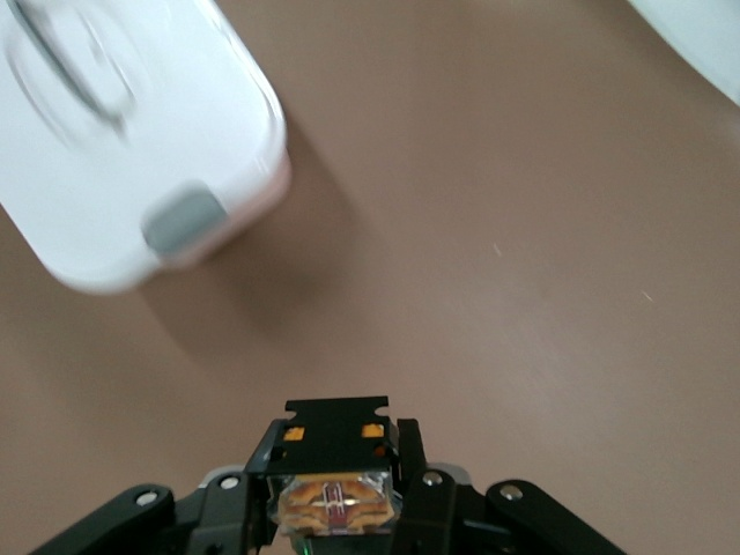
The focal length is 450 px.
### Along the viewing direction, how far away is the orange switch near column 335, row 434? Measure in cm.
About 13.4 cm from the camera.

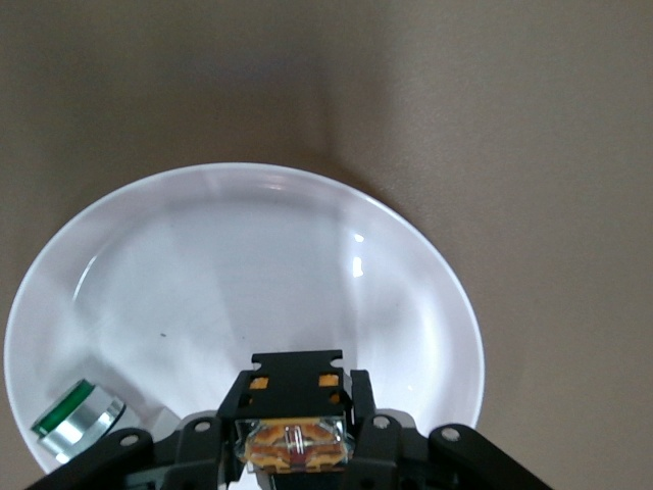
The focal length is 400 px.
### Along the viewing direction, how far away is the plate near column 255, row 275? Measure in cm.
About 15.4 cm from the camera.

